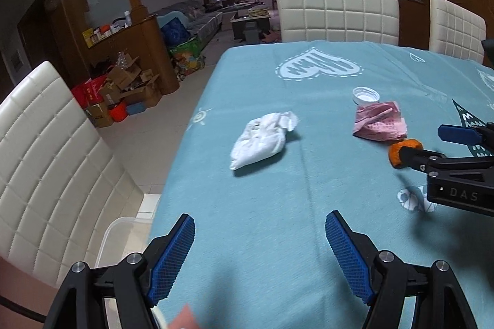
- Panning which way, right or left, would be a mistake if you want the peel centred in the shot?
- left
- Which way should the peel be pushed to move it toward the middle of the photo, right or left?
- left
